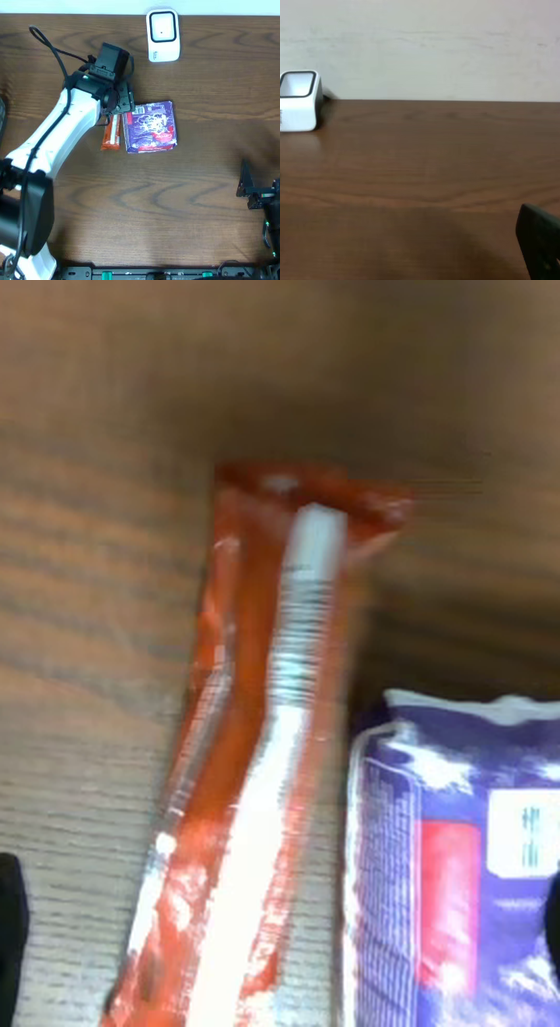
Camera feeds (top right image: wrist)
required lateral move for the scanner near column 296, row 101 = left
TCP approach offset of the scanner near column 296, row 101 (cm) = 37.8
